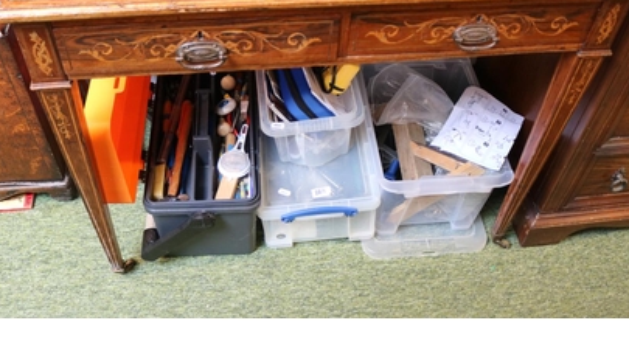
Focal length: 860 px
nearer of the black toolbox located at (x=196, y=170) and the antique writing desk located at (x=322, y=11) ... antique writing desk
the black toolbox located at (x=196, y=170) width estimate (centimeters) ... 21
